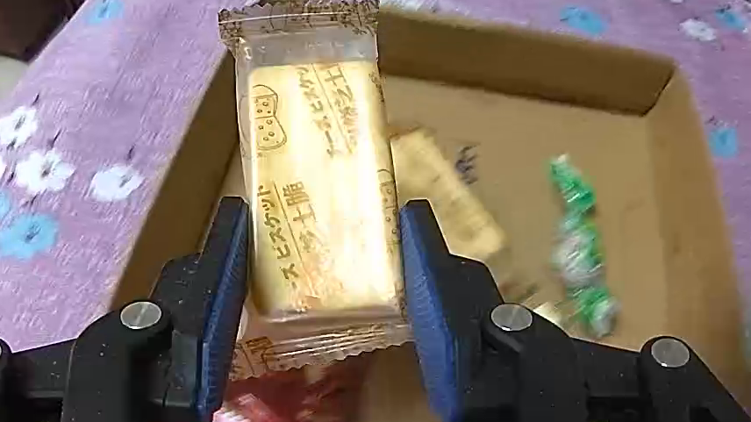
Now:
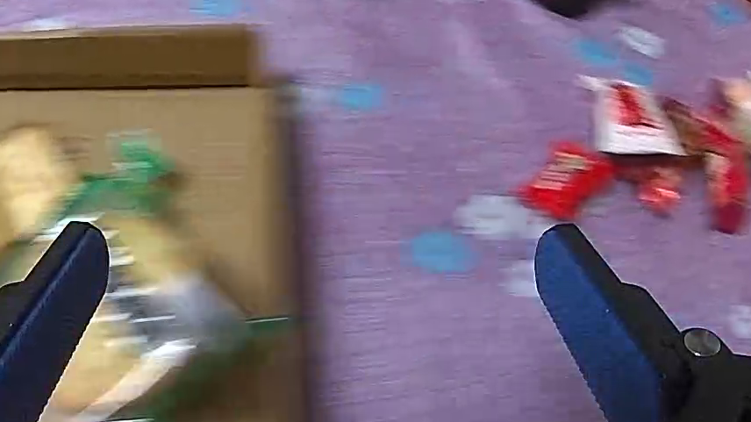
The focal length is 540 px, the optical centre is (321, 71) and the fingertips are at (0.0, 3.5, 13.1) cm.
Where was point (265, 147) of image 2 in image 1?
[695, 187]
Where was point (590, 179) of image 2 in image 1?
out of view
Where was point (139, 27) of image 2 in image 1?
[556, 34]
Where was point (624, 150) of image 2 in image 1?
out of view
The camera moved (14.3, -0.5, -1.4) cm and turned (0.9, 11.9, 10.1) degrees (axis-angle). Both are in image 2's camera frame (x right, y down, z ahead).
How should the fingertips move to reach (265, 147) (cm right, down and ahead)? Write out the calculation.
Same point in image 1: (695, 187)
Lens distortion: too large to triangulate
Depth by eye ≈ 21.2 cm
Right of the camera = (x - centre x) * depth / focal length = (265 - 321) * 21.2 / 540 = -2.2 cm
Down from the camera = (y - centre y) * depth / focal length = (147 - 71) * 21.2 / 540 = 3.0 cm
From the fingertips = (right, down, depth) - fingertips = (-2.2, 3.0, 21.2) - (0.0, 3.5, 13.1) = (-2.2, -0.5, 8.1) cm
Between the fingers? no
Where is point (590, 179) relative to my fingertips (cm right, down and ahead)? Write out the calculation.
Same point in image 1: out of view, so can't triangulate
Depth by eye ≈ 22.4 cm
Right of the camera ≈ 12.4 cm
Down from the camera ≈ 5.0 cm
From the fingertips = (right, down, depth) - fingertips = (12.4, 5.0, 22.4) - (0.0, 3.5, 13.1) = (12.4, 1.5, 9.3) cm
Between the fingers? no
